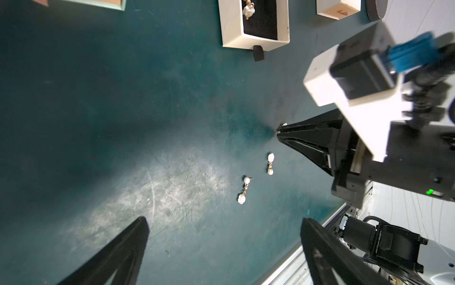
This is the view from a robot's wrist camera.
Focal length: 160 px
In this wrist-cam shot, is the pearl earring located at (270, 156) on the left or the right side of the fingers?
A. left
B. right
B
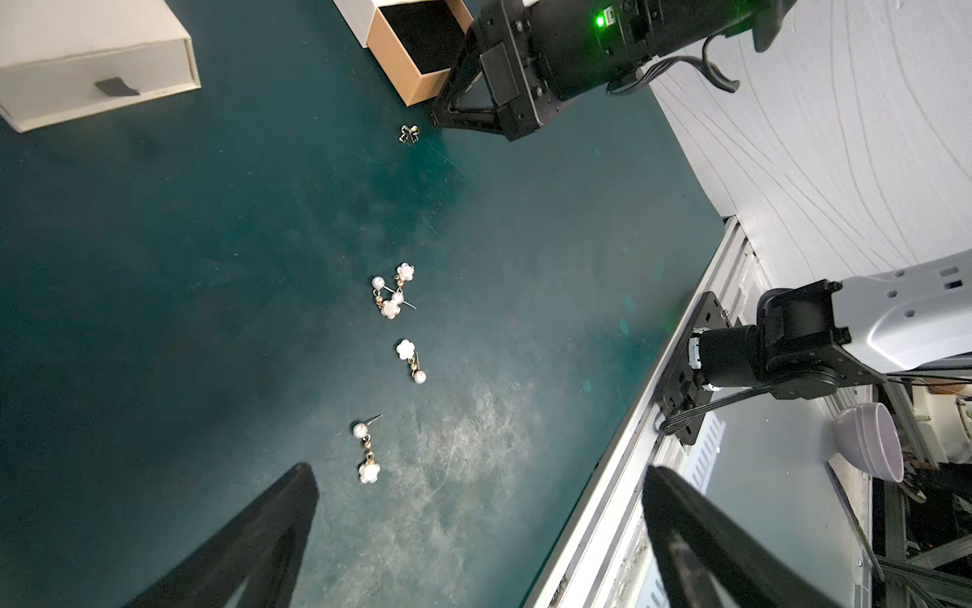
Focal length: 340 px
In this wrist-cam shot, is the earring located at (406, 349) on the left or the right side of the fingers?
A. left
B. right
A
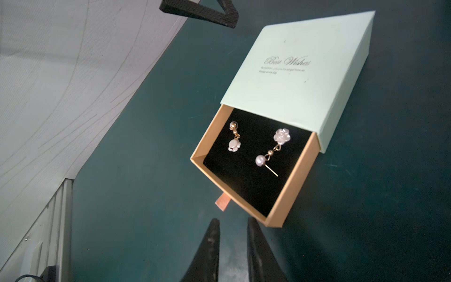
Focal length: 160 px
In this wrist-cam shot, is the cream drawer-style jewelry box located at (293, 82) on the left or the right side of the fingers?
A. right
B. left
A
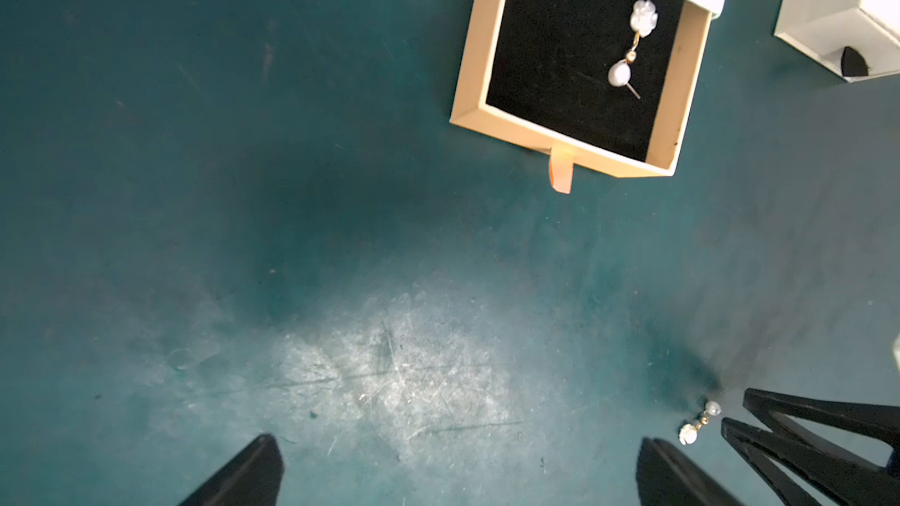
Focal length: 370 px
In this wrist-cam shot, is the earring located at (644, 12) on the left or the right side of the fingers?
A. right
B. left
A
